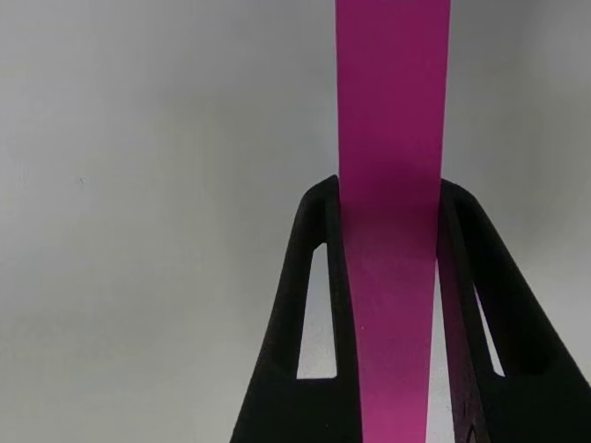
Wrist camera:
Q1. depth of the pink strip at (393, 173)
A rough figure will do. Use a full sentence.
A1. The range from the camera to the pink strip at (393, 173) is 113 millimeters.

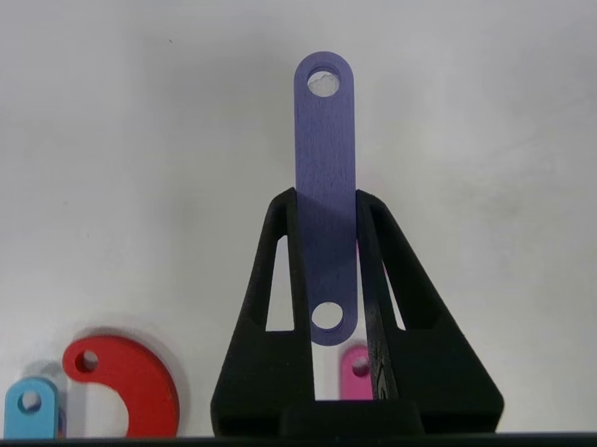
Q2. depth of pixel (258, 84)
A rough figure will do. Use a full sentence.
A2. The range from the camera to pixel (258, 84) is 195 millimeters.

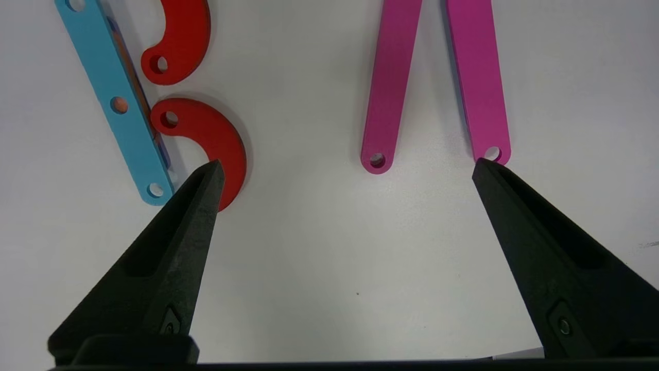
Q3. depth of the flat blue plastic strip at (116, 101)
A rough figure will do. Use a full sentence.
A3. The range from the camera to the flat blue plastic strip at (116, 101) is 178 millimeters.

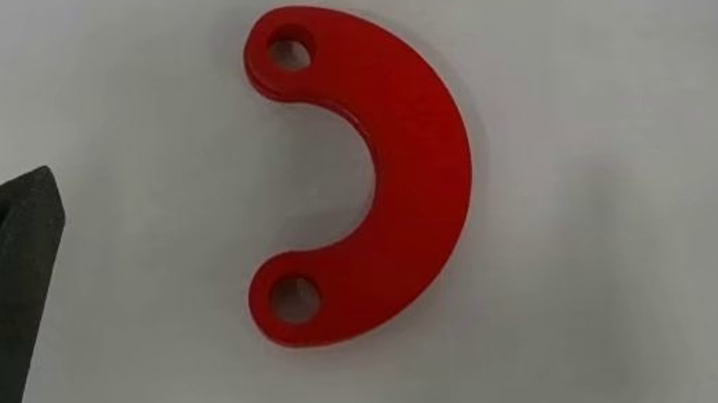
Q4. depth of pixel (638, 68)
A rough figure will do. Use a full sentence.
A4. The range from the camera to pixel (638, 68) is 197 millimeters.

